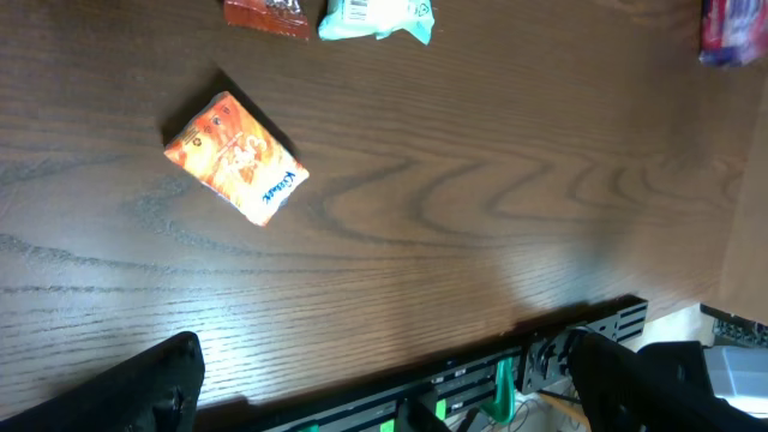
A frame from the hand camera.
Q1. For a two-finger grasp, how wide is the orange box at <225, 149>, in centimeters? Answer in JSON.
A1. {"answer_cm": 4.8}

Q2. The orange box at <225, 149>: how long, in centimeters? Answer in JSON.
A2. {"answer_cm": 7.1}

